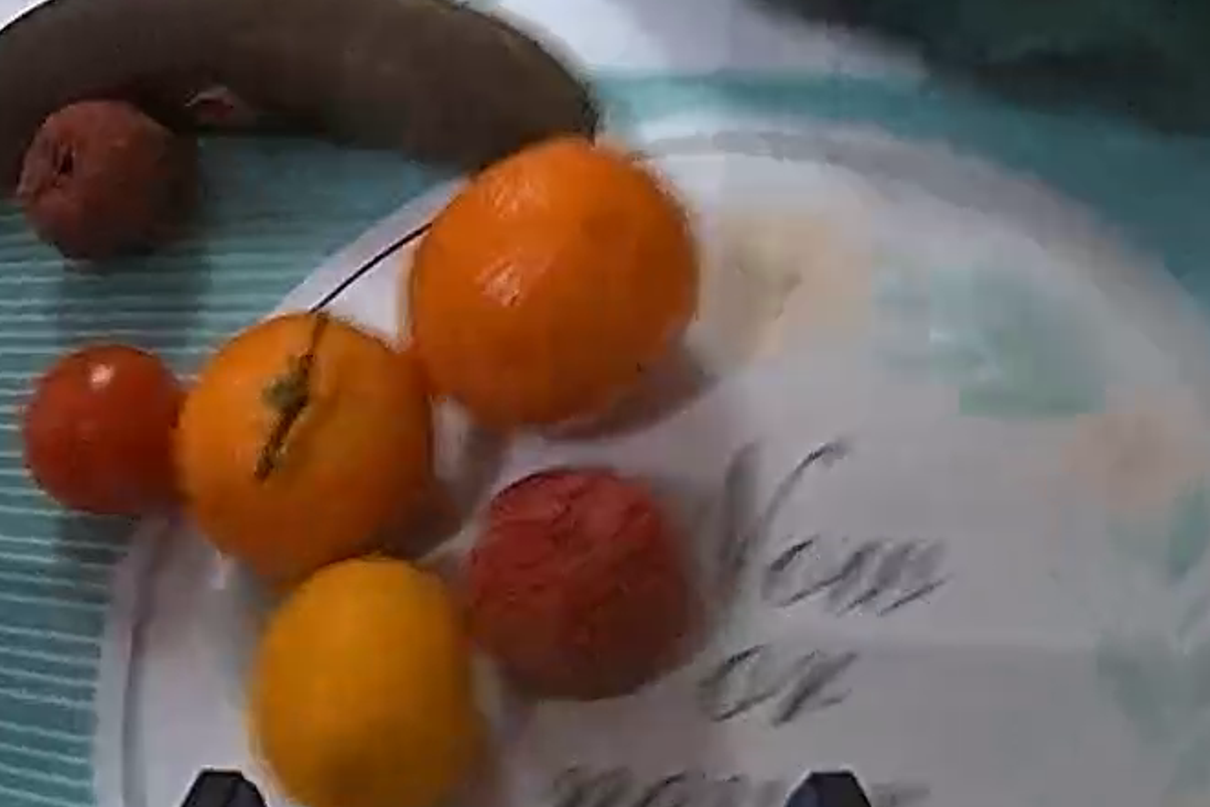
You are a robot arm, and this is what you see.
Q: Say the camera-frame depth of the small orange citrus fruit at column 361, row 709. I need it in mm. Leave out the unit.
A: 139
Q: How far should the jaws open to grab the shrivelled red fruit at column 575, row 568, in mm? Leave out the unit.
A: 30
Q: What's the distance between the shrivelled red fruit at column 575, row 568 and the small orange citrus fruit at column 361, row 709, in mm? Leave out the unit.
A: 33
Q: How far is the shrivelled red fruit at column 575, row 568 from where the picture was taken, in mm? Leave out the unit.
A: 144
